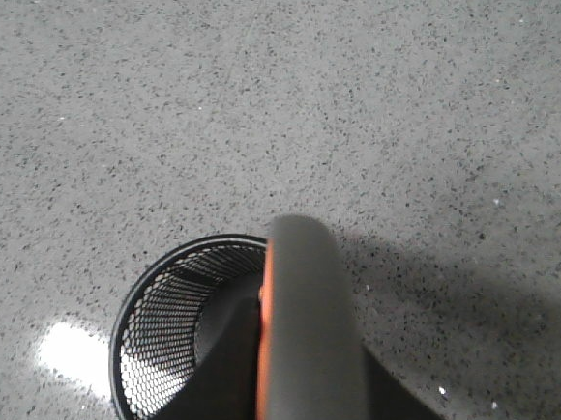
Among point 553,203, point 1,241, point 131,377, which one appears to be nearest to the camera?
point 131,377

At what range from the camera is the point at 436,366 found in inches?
10.09

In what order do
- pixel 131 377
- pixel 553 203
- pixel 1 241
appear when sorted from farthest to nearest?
pixel 1 241 > pixel 553 203 > pixel 131 377

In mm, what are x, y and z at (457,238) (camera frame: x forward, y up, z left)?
(272, -16, -102)

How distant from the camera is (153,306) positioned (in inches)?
7.87

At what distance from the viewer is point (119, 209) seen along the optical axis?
11.69 inches

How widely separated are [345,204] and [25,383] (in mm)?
212

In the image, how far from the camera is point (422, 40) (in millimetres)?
305

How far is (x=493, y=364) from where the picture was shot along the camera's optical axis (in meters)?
0.254

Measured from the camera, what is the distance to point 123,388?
0.569 feet

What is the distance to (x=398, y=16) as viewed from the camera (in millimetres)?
311

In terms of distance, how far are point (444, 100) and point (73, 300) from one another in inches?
10.06

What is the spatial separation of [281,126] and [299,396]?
0.252 metres

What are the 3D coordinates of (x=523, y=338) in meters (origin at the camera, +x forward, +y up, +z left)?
(0.255, -0.069, -0.130)

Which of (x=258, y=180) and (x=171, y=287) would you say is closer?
(x=171, y=287)

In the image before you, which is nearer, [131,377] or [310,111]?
[131,377]

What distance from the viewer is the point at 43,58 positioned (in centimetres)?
33.0

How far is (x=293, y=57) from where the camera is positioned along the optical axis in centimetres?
31.2

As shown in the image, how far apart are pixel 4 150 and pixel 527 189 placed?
1.076ft

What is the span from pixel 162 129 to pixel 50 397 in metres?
0.170

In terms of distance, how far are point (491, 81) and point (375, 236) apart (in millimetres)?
122

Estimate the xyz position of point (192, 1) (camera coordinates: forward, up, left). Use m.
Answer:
(0.330, 0.145, 0.061)
